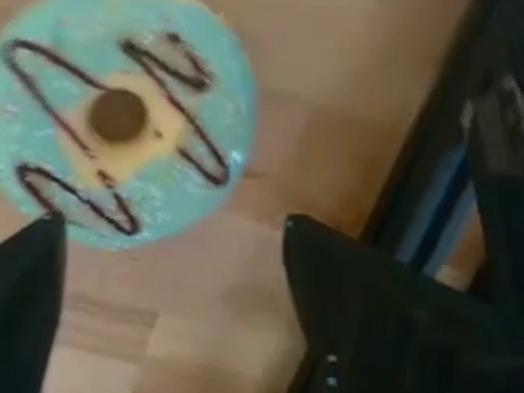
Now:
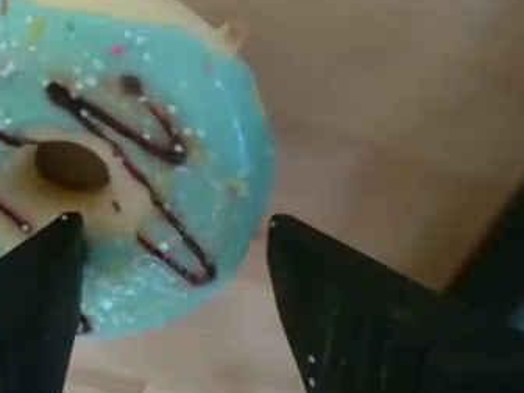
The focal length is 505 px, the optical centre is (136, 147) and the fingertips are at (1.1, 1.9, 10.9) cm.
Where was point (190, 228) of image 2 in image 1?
[212, 139]
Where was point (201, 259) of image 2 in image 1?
[220, 162]
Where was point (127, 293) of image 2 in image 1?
[167, 196]
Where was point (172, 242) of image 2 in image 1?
[200, 151]
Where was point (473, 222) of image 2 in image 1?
[382, 157]
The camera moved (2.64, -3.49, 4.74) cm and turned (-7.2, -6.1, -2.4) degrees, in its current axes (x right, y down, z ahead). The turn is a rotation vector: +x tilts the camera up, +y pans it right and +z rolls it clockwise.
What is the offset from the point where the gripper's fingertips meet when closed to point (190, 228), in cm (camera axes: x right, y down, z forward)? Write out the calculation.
Match in image 1: (212, 139)
Lens distortion: small
With the camera's turn undone = (212, 139) rotated by (7.2, 6.1, 2.4) degrees = (271, 79)
Parallax in y = 79 - 228 = -149 px
Pixels from centre = 79 - 147 = -68 px
Depth = (focal length · move down - pixels from centre · move ahead) / parallax = (505 · (-3.49) - (-68) · 4.74) / (-149) = (-1762.45 - (-322.32)) / (-149) = -1440.13 / (-149) = 9.7 cm
Right of the camera = (x - centre x) · depth / focal length = (190 - 136) · 9.7 / 505 = 1.0 cm
Down from the camera = (y - centre y) · depth / focal length = (228 - 147) · 9.7 / 505 = 1.6 cm
From the fingertips = (right, down, depth) - fingertips = (1.0, 1.6, 9.7) - (1.1, 1.9, 10.9) = (-0.1, -0.3, -1.2) cm
Between the fingers? yes
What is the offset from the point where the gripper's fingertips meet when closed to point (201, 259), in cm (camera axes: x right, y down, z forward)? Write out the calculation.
Match in image 1: (220, 162)
Lens distortion: small
With the camera's turn undone = (220, 162) rotated by (7.2, 6.1, 2.4) degrees = (278, 103)
Parallax in y = 103 - 259 = -156 px
Pixels from centre = 103 - 147 = -44 px
Depth = (focal length · move down - pixels from centre · move ahead) / parallax = (505 · (-3.49) - (-44) · 4.74) / (-156) = (-1762.45 - (-208.56)) / (-156) = -1553.89 / (-156) = 10.0 cm
Right of the camera = (x - centre x) · depth / focal length = (201 - 136) · 10.0 / 505 = 1.3 cm
Down from the camera = (y - centre y) · depth / focal length = (259 - 147) · 10.0 / 505 = 2.2 cm
From the fingertips = (right, down, depth) - fingertips = (1.3, 2.2, 10.0) - (1.1, 1.9, 10.9) = (0.2, 0.3, -0.9) cm
Between the fingers? yes
